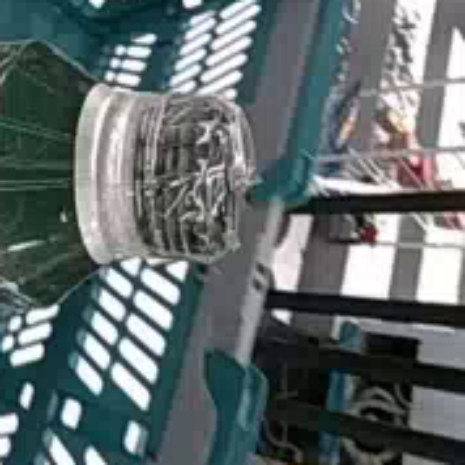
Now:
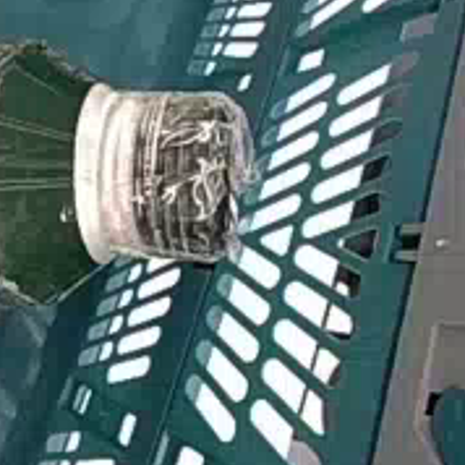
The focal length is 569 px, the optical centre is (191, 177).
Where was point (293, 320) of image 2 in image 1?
[139, 316]
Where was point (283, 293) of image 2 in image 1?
[134, 300]
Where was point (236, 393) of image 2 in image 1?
[103, 363]
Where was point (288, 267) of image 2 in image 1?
[137, 283]
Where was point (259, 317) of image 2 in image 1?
[119, 315]
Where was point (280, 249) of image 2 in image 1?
[133, 272]
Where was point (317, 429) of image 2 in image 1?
[152, 381]
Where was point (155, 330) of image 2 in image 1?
[47, 326]
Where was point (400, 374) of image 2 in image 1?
[193, 344]
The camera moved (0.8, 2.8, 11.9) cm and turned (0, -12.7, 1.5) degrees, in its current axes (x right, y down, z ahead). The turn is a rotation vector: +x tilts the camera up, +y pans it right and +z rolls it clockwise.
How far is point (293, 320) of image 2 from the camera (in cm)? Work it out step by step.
Same point in image 1: (139, 316)
Lens distortion: small
With the camera's turn undone = (139, 316) rotated by (0, 12.7, -1.5) degrees = (269, 316)
Parallax in x = 269 - 293 = -24 px
Pixels from centre = 269 - 191 = 78 px
Depth = (focal length × move right - pixels from centre × move ahead) / parallax = (569 × 0.8 - 78 × 11.9) / (-24) = (455.2 - 928.2) / (-24) = -473 / (-24) = 19.7 cm
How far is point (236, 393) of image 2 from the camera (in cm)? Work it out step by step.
Same point in image 1: (103, 363)
Lens distortion: small
With the camera's turn undone = (103, 363) rotated by (0, 12.7, -1.5) degrees = (235, 362)
Parallax in y = 362 - 393 = -31 px
Pixels from centre = 362 - 177 = 185 px
Depth = (focal length × move down - pixels from centre × move ahead) / parallax = (569 × 2.8 - 185 × 11.9) / (-31) = (1593.2 - 2201.5) / (-31) = -608.3 / (-31) = 19.6 cm
